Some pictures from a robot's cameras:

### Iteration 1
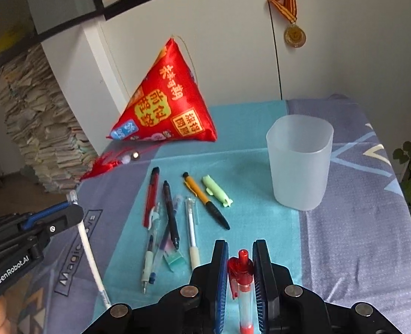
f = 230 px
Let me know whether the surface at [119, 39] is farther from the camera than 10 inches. yes
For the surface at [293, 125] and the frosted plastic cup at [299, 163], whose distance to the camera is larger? Between the surface at [293, 125] and the frosted plastic cup at [299, 163], the object deeper in the scene is the surface at [293, 125].
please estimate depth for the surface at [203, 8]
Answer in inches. The photo places the surface at [203, 8] at a depth of 20.9 inches.

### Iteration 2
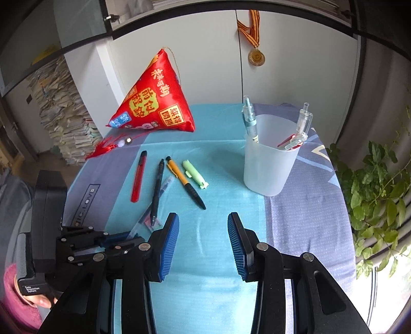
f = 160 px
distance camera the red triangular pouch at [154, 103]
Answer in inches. From the viewpoint of this photo, the red triangular pouch at [154, 103] is 11.7 inches away.
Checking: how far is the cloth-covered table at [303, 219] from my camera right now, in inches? The estimated depth of the cloth-covered table at [303, 219] from the camera is 7.2 inches.
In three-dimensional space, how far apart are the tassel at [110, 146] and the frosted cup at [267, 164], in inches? Straight-line distance, the tassel at [110, 146] to the frosted cup at [267, 164]: 14.3 inches.
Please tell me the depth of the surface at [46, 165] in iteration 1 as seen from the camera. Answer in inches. Along the camera's viewing axis, the surface at [46, 165] in iteration 1 is 50.7 inches out.
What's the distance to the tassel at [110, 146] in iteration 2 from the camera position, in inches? Seen from the camera, the tassel at [110, 146] in iteration 2 lies at a depth of 13.8 inches.

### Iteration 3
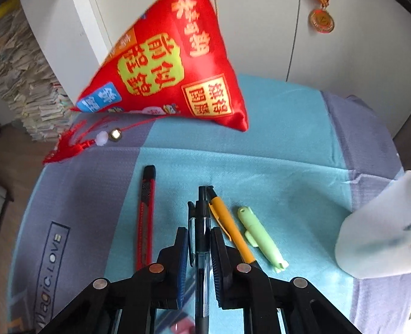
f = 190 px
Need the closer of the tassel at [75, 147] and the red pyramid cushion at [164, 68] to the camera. Between the tassel at [75, 147] and the red pyramid cushion at [164, 68], the lens is nearest to the red pyramid cushion.

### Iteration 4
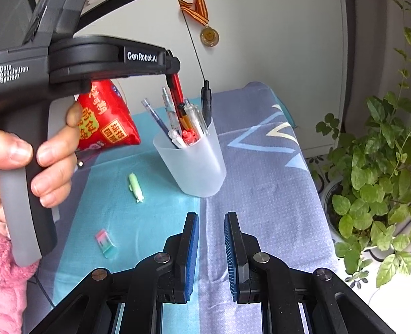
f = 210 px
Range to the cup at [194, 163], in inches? The scene depth at the cup at [194, 163] is 9.1 inches.
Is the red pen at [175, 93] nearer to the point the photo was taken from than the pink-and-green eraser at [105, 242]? yes
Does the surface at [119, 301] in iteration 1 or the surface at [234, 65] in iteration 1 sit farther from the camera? Measured from the camera, the farther of the surface at [119, 301] in iteration 1 and the surface at [234, 65] in iteration 1 is the surface at [234, 65] in iteration 1.
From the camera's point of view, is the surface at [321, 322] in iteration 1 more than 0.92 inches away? yes
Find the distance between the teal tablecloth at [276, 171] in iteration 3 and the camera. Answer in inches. In camera coordinates, the teal tablecloth at [276, 171] in iteration 3 has a depth of 7.2 inches.
